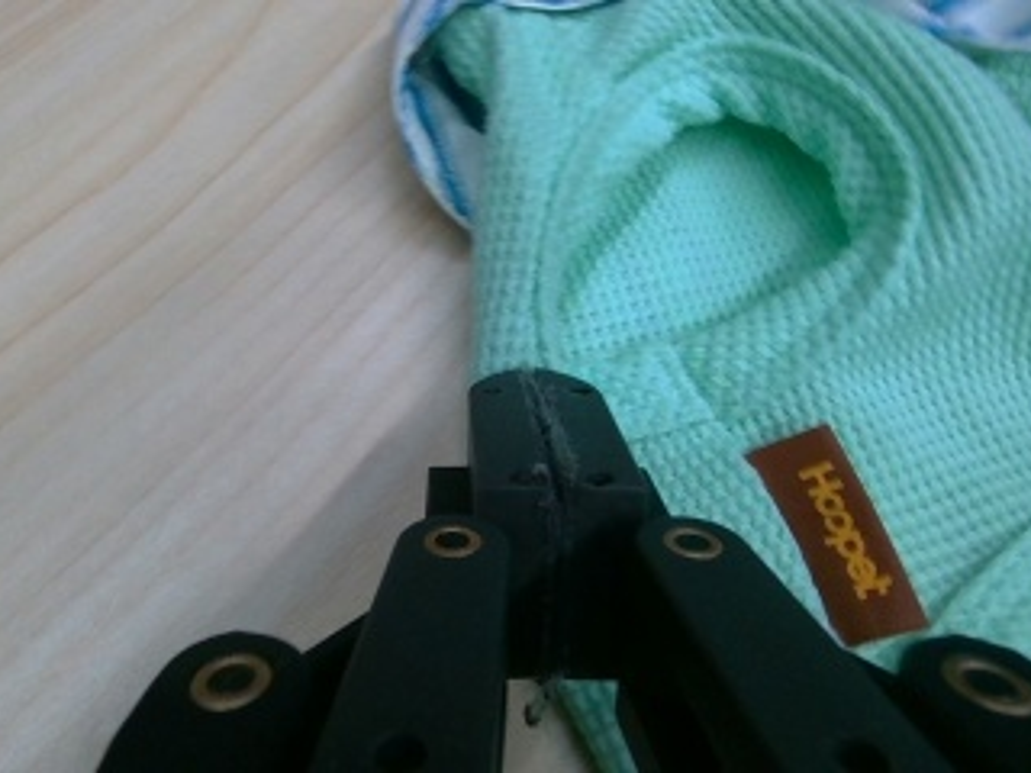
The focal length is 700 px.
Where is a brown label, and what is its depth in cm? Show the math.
Position in the image: (807, 471)
Endpoints: (789, 440), (889, 635)
Size in pixels = sqrt((889 - 789)^2 + (635 - 440)^2) = 219 px
Physical size ≈ 2.9 cm
Depth = focal length * physical size / size in pixels = 700 * 2.9 / 219 = 9.3 cm
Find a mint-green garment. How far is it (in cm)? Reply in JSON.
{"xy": [807, 210], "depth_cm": 13.2}
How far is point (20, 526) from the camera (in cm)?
10.5
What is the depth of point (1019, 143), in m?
0.114
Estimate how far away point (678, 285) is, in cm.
11.9
